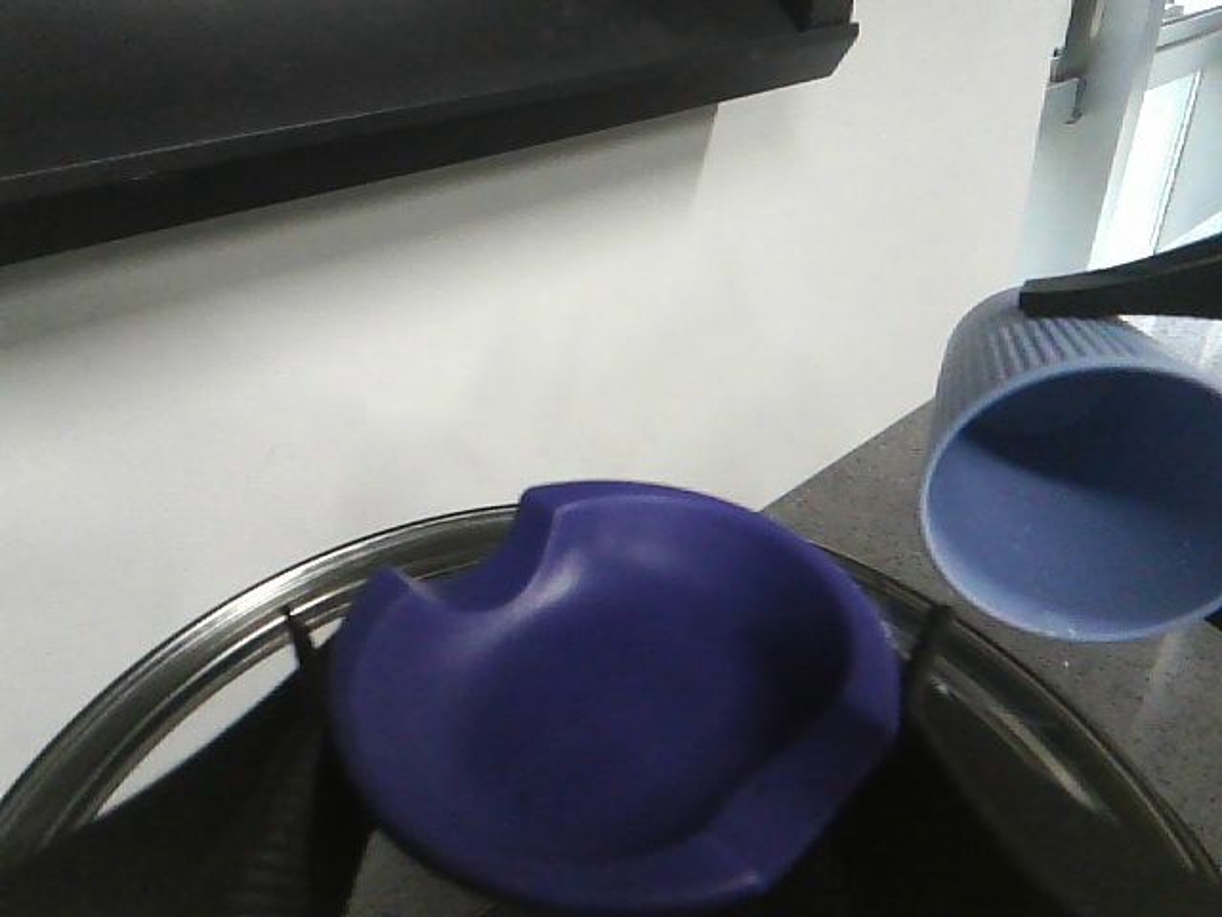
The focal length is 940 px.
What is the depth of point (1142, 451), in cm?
28.3
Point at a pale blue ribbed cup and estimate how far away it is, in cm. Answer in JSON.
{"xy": [1072, 486], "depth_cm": 29.4}
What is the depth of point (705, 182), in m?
0.495
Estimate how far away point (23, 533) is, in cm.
31.3
